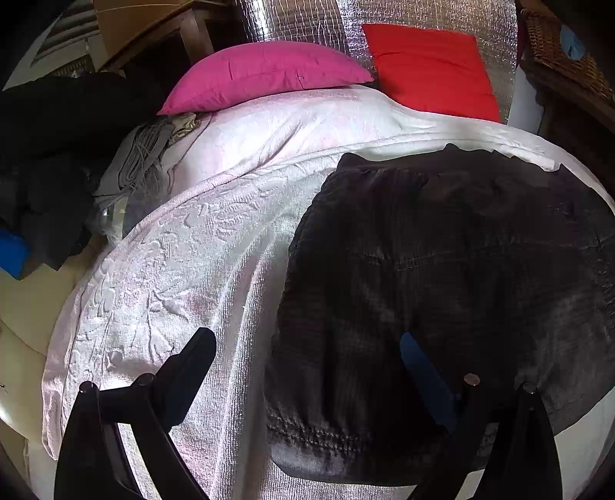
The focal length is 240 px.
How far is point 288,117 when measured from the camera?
1.156 ft

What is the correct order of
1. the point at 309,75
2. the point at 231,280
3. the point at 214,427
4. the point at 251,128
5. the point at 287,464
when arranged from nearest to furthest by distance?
the point at 287,464 < the point at 214,427 < the point at 231,280 < the point at 309,75 < the point at 251,128

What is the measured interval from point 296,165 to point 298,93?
181 millimetres

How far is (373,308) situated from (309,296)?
0.036 metres

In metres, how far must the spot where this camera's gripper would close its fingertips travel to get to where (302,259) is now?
0.046

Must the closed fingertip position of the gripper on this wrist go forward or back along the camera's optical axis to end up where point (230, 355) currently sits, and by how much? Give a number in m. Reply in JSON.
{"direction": "forward", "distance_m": 0.030}

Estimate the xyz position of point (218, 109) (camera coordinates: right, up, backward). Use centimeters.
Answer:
(-17.7, 31.6, -37.9)

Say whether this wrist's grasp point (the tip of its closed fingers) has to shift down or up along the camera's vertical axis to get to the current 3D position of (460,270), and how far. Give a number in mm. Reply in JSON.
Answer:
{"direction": "up", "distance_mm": 31}

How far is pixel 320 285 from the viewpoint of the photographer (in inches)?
5.32

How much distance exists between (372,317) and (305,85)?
40.3cm

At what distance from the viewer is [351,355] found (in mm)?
104

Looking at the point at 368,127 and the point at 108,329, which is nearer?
the point at 108,329

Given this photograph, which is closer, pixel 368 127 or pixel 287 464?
pixel 287 464

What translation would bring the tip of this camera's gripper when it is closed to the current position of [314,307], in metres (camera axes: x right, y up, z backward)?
(0.005, 0.012, 0.006)

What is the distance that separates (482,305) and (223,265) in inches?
8.68

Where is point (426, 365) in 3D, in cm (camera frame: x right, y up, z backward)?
(4.9, -4.1, -8.1)

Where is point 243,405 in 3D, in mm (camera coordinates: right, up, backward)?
(-40, -91, -130)

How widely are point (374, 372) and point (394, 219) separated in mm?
107

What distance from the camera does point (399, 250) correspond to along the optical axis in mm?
142

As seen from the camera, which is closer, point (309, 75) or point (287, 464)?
point (287, 464)

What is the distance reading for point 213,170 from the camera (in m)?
0.393

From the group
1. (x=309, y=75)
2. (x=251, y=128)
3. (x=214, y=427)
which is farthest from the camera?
(x=251, y=128)

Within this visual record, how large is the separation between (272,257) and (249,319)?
0.066m

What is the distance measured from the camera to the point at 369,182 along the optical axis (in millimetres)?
195

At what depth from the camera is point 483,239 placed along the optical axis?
128mm

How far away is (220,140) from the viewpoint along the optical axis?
37.9 cm

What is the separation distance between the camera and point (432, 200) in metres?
0.163
